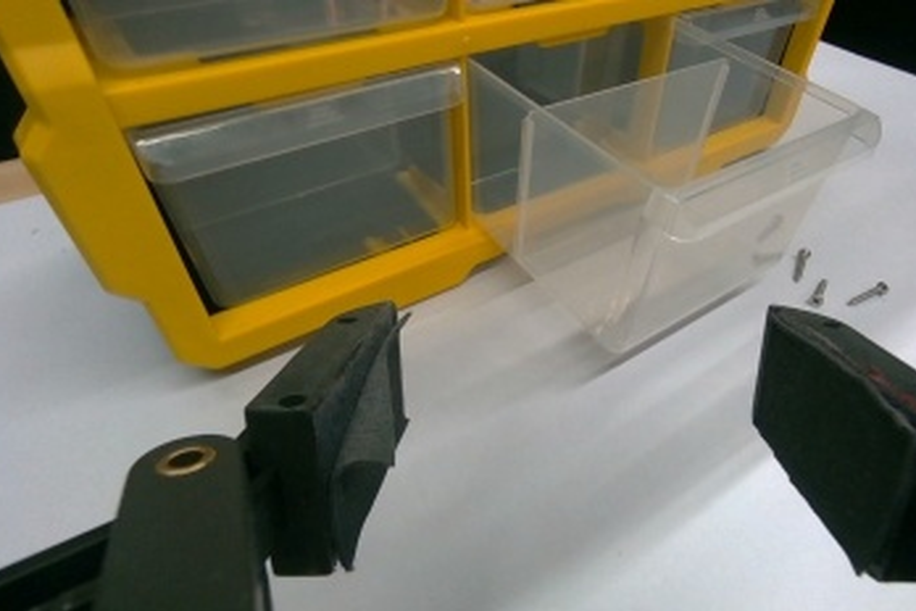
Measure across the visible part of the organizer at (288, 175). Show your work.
True size ≈ 24.8 cm
Opposite edges: (40, 183), (819, 183)
Apparent size = 819 - 40 = 779 px
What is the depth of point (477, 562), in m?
0.190
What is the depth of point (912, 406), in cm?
6.9
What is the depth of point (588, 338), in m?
0.269
